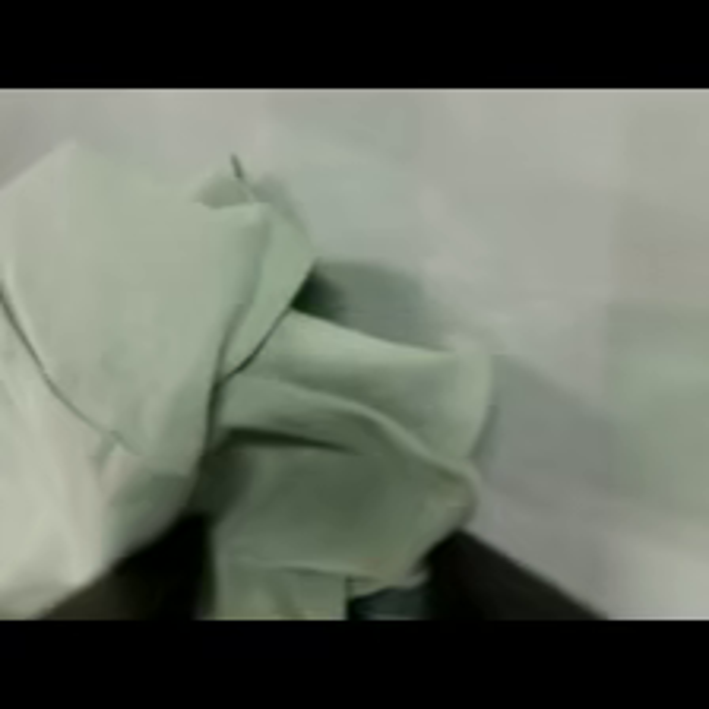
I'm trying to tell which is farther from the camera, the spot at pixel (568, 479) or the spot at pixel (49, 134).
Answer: The spot at pixel (49, 134)
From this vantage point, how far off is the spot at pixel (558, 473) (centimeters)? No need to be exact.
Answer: 15 cm
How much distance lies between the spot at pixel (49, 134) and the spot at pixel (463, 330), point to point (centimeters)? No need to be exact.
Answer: 16 cm
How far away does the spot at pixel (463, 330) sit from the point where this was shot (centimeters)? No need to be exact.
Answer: 16 cm
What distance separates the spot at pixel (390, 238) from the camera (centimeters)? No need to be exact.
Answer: 16 cm
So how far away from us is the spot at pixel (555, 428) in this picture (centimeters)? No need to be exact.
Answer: 15 cm
